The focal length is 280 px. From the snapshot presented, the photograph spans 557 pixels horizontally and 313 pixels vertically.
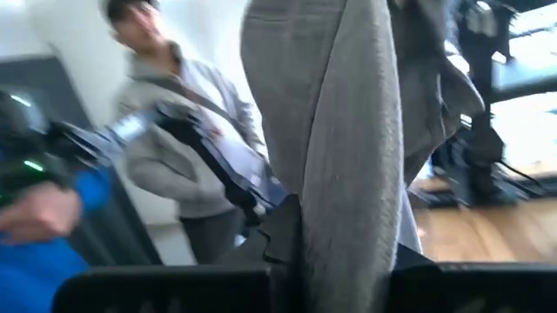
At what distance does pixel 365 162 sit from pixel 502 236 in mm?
639

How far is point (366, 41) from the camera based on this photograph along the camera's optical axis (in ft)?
0.253

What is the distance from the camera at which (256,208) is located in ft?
3.031

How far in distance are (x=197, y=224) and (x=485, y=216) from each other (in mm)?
929

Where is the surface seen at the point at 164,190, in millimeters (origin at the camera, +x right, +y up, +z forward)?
(-448, -124, 1047)

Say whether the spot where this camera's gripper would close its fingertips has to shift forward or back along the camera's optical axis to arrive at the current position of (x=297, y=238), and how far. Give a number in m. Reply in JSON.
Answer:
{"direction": "back", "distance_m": 0.035}

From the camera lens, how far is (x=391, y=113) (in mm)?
72

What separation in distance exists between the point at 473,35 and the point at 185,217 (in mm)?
1051

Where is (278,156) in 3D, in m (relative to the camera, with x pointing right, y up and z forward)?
(-0.002, 0.000, 0.124)

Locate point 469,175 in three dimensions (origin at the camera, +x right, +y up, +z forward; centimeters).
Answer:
(43.7, -4.1, 65.9)

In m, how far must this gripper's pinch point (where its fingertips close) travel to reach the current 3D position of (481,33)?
0.519

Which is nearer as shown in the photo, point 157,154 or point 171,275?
point 171,275

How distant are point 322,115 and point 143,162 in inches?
43.11

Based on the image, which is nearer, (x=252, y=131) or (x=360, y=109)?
(x=360, y=109)

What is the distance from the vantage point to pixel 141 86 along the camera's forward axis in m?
1.042

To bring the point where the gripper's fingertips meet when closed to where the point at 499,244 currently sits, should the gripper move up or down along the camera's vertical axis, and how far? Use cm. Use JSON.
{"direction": "down", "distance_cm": 14.7}

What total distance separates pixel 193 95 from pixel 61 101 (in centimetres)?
131.2

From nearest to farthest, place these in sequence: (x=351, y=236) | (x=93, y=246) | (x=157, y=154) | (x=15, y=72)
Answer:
(x=351, y=236) < (x=157, y=154) < (x=15, y=72) < (x=93, y=246)

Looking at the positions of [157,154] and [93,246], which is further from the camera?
[93,246]

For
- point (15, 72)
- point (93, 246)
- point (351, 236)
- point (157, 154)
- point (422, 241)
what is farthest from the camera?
point (93, 246)

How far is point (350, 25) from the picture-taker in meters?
0.081

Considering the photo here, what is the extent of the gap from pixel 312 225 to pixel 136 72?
120.1cm

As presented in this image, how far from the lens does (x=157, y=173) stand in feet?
3.398

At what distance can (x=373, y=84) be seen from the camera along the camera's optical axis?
0.074 meters

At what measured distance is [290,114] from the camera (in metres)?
0.116

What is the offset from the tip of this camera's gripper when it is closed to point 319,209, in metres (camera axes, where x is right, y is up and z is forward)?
(0.000, 0.004, -0.029)

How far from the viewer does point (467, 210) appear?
649mm
